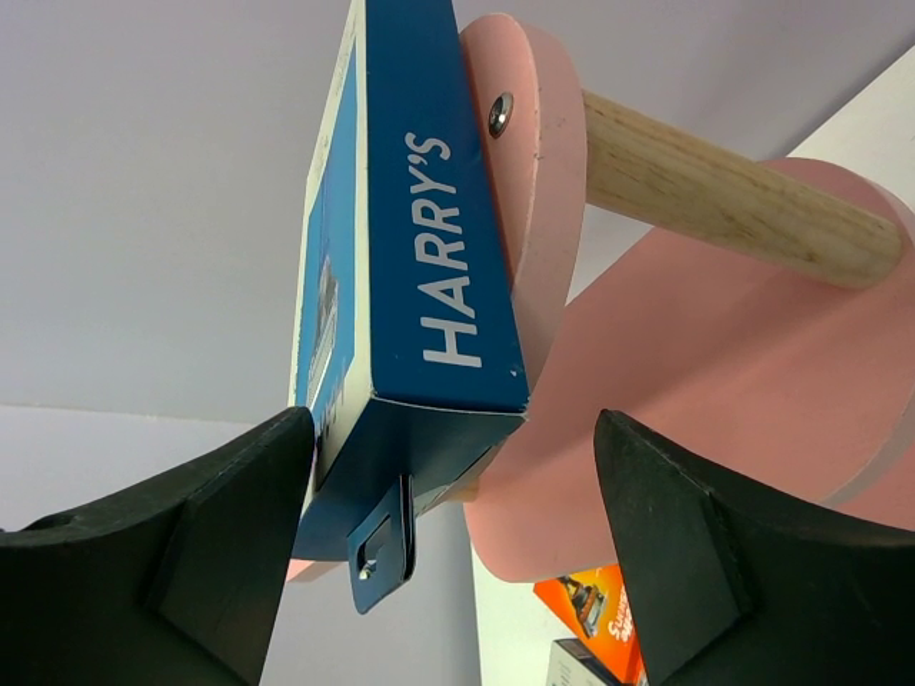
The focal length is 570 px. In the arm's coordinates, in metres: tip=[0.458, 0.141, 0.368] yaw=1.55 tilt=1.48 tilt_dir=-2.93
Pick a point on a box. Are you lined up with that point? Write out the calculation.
Box: at (408, 368)
Where the gripper would land if lowered straight down: (868, 470)
Error right in the picture ≈ 0.033 m (measured in the arm's xy plane; from this camera angle, the point appears left of the landing spot)
Error up in the picture ≈ -0.004 m
Picture right, in the arm's axes = (cos(yaw), sin(yaw)) = (cos(1.55), sin(1.55)) = (0.021, 1.000)
Picture up, in the arm's axes = (-sin(yaw), cos(yaw)) = (-1.000, 0.021)
Move = error right × picture right + error up × picture up = 0.033 × (0.021, 1.000) + (-0.004) × (-1.000, 0.021) = (0.005, 0.033) m
Target = tip + move = (0.458, 0.141) + (0.005, 0.033) = (0.463, 0.174) m
Length of the move = √(0.005² + 0.033²) = 0.033 m
Lined up (within 0.02 m)? 0.033 ≥ 0.02, so no
